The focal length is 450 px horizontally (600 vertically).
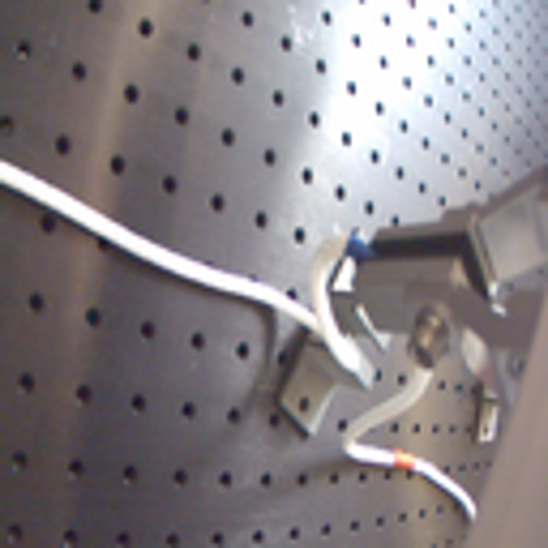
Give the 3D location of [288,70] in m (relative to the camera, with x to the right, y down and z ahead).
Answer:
(0.006, -0.083, 0.230)

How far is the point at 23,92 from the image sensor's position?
156mm

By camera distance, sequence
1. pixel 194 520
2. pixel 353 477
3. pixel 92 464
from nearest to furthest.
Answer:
pixel 92 464, pixel 194 520, pixel 353 477

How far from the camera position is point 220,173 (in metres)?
0.21

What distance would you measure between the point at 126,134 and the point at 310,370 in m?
0.13

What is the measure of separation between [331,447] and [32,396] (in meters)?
0.17

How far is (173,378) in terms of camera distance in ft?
0.65

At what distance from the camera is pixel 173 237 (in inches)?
7.74

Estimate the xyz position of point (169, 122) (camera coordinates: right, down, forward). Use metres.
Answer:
(-0.049, -0.052, 0.193)

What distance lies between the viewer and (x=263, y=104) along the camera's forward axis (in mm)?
222

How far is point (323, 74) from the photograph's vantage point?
0.24 m

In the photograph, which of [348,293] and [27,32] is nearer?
[27,32]

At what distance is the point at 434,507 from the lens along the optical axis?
0.32 meters

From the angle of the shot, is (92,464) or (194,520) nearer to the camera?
(92,464)

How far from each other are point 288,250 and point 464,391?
0.639 feet

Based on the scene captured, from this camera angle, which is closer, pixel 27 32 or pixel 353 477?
pixel 27 32

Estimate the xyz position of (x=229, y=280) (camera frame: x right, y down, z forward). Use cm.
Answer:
(-2.2, 0.1, 20.6)

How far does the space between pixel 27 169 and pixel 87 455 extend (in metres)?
0.09

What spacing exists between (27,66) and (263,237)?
0.13m

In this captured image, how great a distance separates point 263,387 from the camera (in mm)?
226

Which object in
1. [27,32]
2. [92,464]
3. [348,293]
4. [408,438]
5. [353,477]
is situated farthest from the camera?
[408,438]

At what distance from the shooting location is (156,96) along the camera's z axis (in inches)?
7.45
